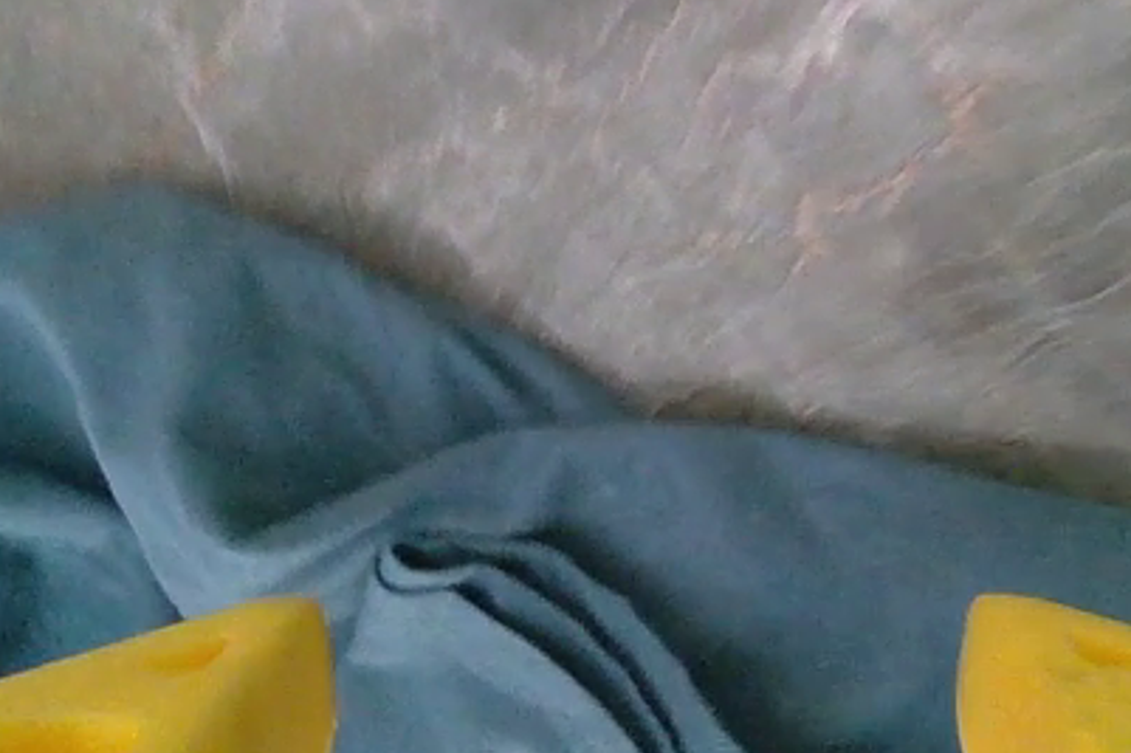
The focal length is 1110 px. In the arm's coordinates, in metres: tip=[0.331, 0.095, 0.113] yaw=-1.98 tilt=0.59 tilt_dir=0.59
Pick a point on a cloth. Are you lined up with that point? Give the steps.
Cloth: at (644, 652)
Spot straight below the gripper: (942, 371)
Gap right in the image ≈ -0.042 m
Gap up in the image ≈ -0.050 m
Image right, in the arm's axes = (cos(yaw), sin(yaw)) = (cos(-1.98), sin(-1.98)) = (-0.398, -0.917)
Image up, in the arm's axes = (-sin(yaw), cos(yaw)) = (0.917, -0.398)
Move = gap right * image right + gap up * image up = -0.042 * (-0.398, -0.917) + (-0.050) * (0.917, -0.398) = (-0.029, 0.058) m
Goal = tip + move = (0.331, 0.095) + (-0.029, 0.058) = (0.302, 0.153) m
Distance to move = sqrt((-0.029)^2 + 0.058^2) = 0.065 m
Lined up (within 0.02 m)? 0.065 >= 0.02, so no
